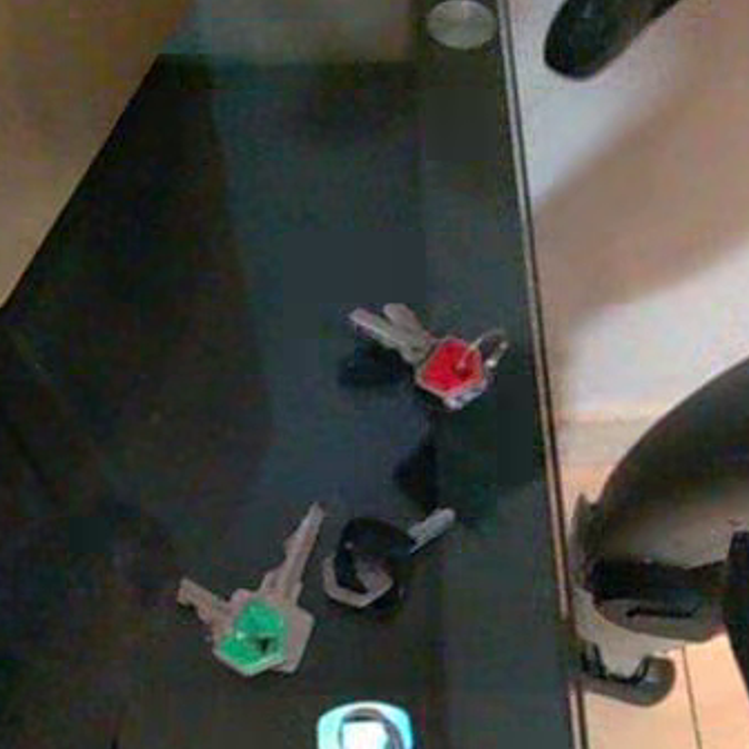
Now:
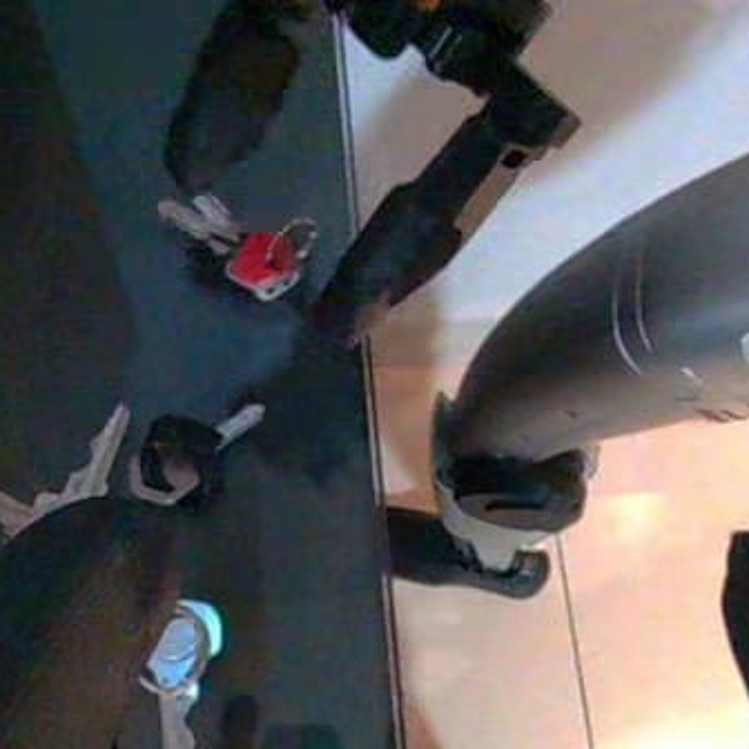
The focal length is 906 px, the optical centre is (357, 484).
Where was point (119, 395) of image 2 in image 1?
[311, 498]
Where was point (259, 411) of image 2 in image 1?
[450, 516]
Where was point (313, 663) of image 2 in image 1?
out of view
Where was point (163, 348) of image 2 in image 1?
[353, 453]
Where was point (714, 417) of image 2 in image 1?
out of view
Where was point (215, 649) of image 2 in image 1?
out of view
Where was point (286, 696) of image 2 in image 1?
out of view
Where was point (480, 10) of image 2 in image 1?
moved
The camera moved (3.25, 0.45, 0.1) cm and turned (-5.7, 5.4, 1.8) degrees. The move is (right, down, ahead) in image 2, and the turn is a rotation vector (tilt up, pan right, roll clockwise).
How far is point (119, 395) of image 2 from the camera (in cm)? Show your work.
Match in image 1: (311, 498)
Lens distortion: small
Corrected for the turn = (311, 498) rotated by (5.7, -5.4, -1.8) degrees = (223, 410)
Parallax in x = 223 - 119 = 104 px
Pixels from centre = 223 - 357 = -134 px
Depth = (focal length × move right - pixels from centre × move ahead) / parallax = (906 × 3.25 - (-134) × 0.1) / 104 = (2944.5 - (-13.4)) / 104 = 2957.9 / 104 = 28.4 cm
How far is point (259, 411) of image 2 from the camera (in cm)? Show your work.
Match in image 1: (450, 516)
Lens distortion: small
Corrected for the turn = (450, 516) rotated by (5.7, -5.4, -1.8) degrees = (364, 424)
Parallax in x = 364 - 259 = 105 px
Pixels from centre = 364 - 357 = 7 px
Depth = (focal length × move right - pixels from centre × move ahead) / parallax = (906 × 3.25 - 7 × 0.1) / 105 = (2944.5 - 0.7) / 105 = 2943.8 / 105 = 28.0 cm
